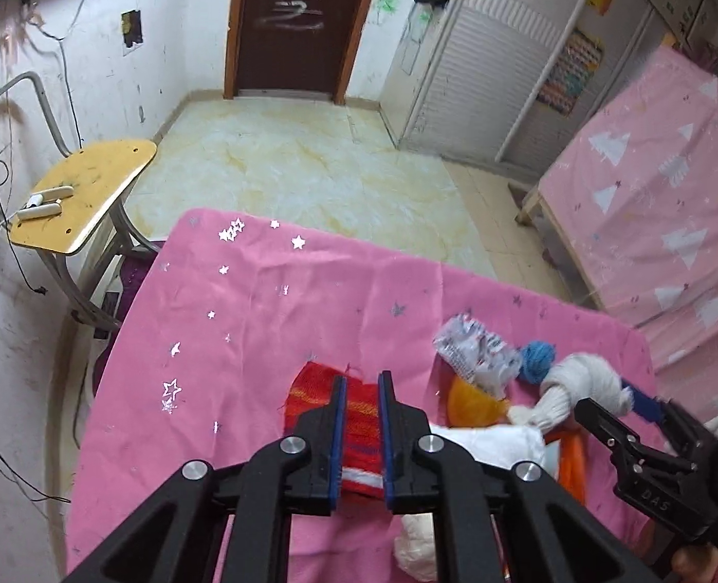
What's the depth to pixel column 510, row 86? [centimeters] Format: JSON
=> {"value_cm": 147.3}
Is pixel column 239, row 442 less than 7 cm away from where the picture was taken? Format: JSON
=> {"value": false}
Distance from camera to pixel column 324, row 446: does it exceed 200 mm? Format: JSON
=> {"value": false}
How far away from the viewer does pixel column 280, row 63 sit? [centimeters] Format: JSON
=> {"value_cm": 178.6}
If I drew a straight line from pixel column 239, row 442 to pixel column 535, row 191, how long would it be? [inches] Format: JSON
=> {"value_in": 74.5}
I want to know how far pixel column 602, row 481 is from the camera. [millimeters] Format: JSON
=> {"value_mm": 186}
